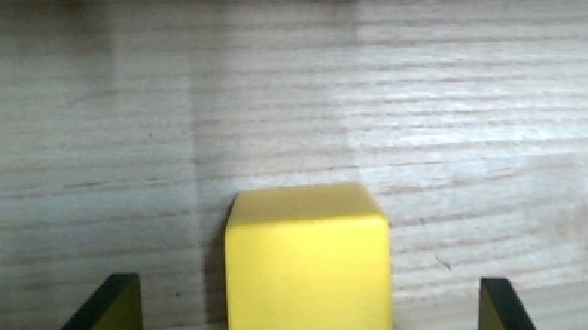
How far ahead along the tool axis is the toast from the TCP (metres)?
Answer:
I don't see any toast in this image.
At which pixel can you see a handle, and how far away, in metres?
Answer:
I can't tell, because I don't see any handle.
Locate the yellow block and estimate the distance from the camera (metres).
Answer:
(308, 281), 0.180 m
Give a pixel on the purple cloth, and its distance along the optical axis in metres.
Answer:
This photo doesn't show any purple cloth.
